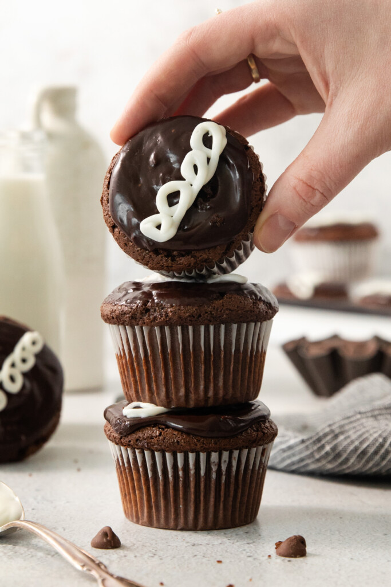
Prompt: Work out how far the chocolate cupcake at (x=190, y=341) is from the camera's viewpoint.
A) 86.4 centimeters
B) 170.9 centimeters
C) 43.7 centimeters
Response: C) 43.7 centimeters

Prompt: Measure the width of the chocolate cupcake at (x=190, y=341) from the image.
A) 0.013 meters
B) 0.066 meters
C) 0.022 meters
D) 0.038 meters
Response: B) 0.066 meters

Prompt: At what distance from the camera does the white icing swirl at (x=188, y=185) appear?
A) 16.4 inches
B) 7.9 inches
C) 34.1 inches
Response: A) 16.4 inches

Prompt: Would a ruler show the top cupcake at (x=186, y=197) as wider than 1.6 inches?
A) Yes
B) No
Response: A) Yes

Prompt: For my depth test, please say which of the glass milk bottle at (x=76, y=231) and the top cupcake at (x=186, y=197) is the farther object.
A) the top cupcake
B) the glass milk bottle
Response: B) the glass milk bottle

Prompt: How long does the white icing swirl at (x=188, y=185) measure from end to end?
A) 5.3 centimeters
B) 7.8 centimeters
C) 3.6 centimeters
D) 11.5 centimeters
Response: A) 5.3 centimeters

